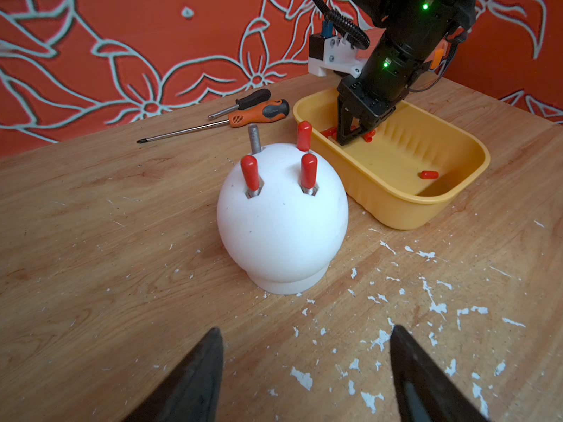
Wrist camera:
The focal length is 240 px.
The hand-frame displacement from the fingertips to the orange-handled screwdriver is 59 millimetres left, 37 millimetres up and 382 millimetres forward.
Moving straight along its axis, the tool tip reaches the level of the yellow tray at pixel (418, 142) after 303 millimetres.
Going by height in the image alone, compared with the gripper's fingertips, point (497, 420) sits lower.
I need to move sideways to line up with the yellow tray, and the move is 176 millimetres right.
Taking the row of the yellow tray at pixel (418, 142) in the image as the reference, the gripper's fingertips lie below it.
